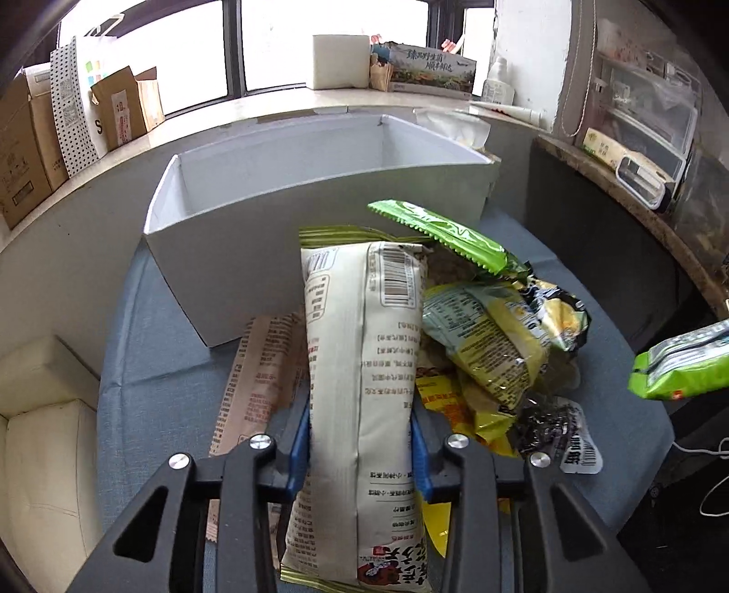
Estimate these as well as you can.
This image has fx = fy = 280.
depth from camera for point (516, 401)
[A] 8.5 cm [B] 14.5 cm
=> [B] 14.5 cm
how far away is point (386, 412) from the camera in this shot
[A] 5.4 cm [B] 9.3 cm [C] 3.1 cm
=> [B] 9.3 cm
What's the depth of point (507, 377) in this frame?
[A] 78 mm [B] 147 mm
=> [B] 147 mm
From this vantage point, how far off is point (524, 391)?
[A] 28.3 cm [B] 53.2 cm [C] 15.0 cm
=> [C] 15.0 cm
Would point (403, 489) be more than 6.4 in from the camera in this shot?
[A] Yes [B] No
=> [B] No
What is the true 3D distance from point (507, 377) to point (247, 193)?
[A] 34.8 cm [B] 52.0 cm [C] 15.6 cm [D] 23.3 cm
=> [A] 34.8 cm
